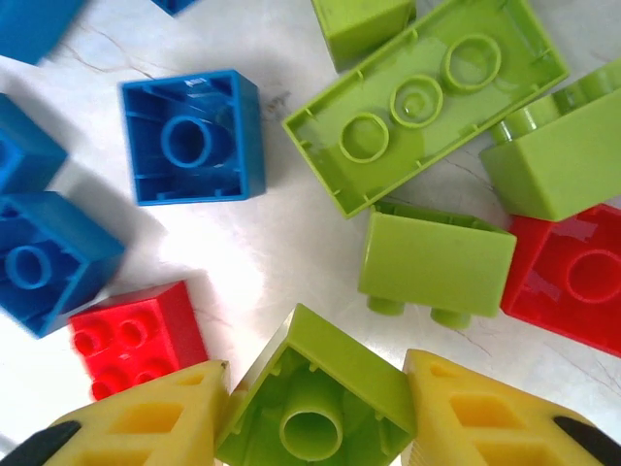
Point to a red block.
(137, 340)

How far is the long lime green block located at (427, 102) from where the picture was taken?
99 millimeters.

